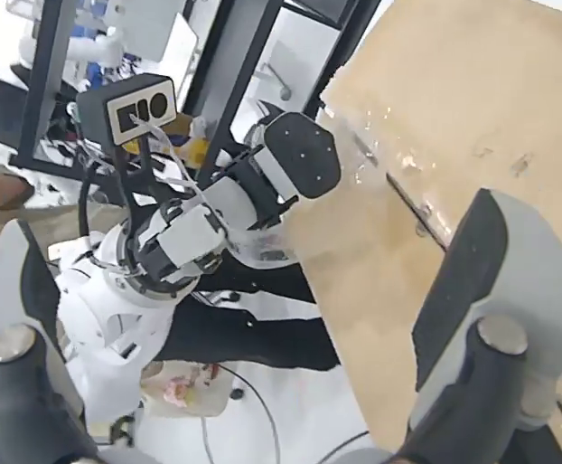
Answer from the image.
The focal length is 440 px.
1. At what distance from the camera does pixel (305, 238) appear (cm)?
Somewhere near 37.2 cm.
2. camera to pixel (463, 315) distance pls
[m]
It's roughly 0.082 m from the lens.
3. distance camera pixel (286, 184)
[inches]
Maybe 11.6 in.
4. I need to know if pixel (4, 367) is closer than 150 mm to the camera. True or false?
true
